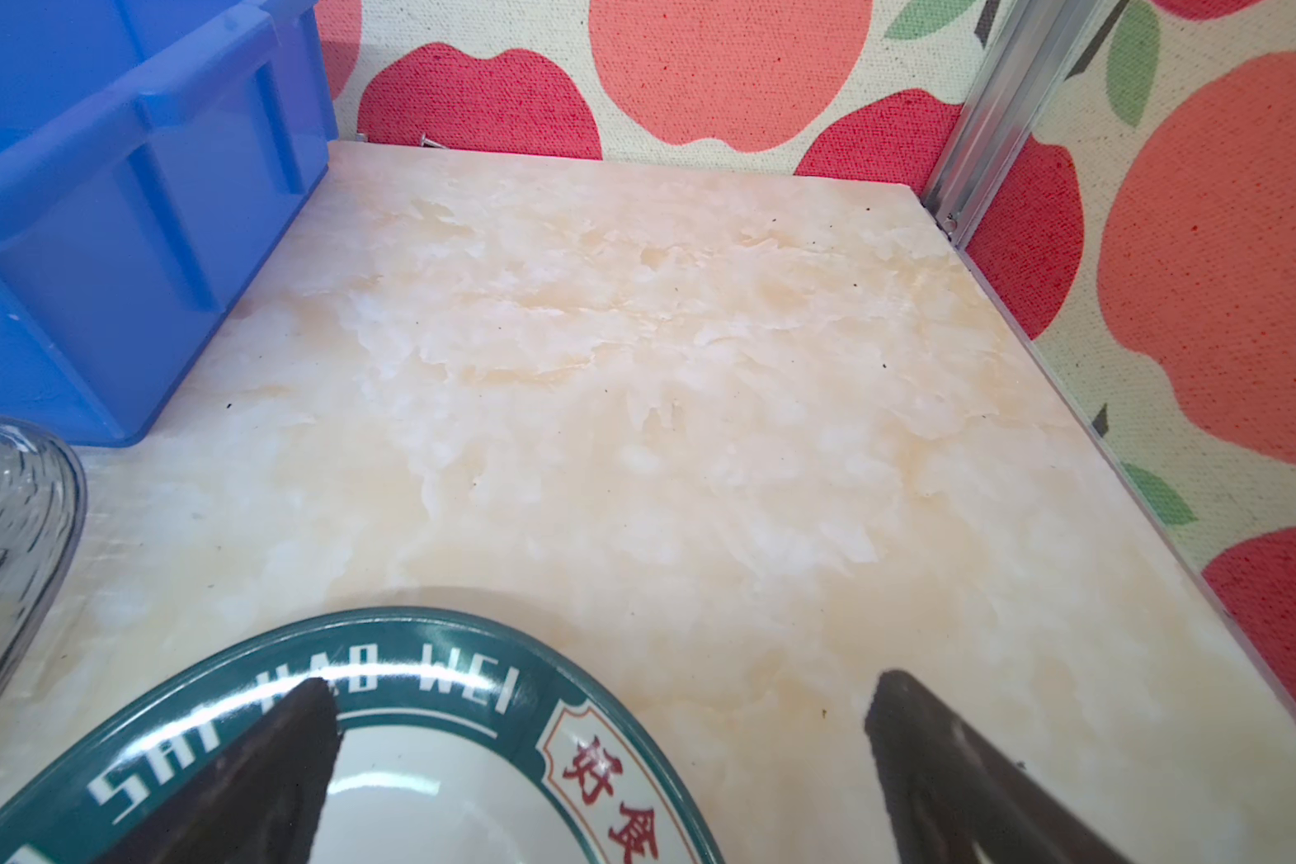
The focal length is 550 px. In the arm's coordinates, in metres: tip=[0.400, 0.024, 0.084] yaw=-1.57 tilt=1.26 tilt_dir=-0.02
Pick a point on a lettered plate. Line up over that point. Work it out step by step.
Lettered plate: at (508, 790)
Where the gripper would land: (577, 794)
Error right in the image ≈ -0.018 m
Error up in the image ≈ 0.002 m
Image right, in the arm's axes = (cos(yaw), sin(yaw)) = (cos(-1.57), sin(-1.57)) = (0.001, -1.000)
Image up, in the arm's axes = (-sin(yaw), cos(yaw)) = (1.000, 0.001)
Move = error right * image right + error up * image up = -0.018 * (0.001, -1.000) + 0.002 * (1.000, 0.001) = (0.002, 0.018) m
Goal = tip + move = (0.400, 0.024) + (0.002, 0.018) = (0.402, 0.042) m
Length of the move = sqrt(0.002^2 + 0.018^2) = 0.018 m
Already lined up (within 0.02 m)? 0.018 < 0.02, so yes
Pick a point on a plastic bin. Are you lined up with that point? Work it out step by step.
Plastic bin: at (68, 123)
Where the gripper would land: (577, 794)
Error right in the image ≈ -0.156 m
Error up in the image ≈ 0.132 m
Image right, in the arm's axes = (cos(yaw), sin(yaw)) = (cos(-1.57), sin(-1.57)) = (0.001, -1.000)
Image up, in the arm's axes = (-sin(yaw), cos(yaw)) = (1.000, 0.001)
Move = error right * image right + error up * image up = -0.156 * (0.001, -1.000) + 0.132 * (1.000, 0.001) = (0.132, 0.156) m
Goal = tip + move = (0.400, 0.024) + (0.132, 0.156) = (0.532, 0.180) m
Length of the move = sqrt(0.132^2 + 0.156^2) = 0.204 m
Lined up (within 0.02 m)? 0.204 >= 0.02, so no
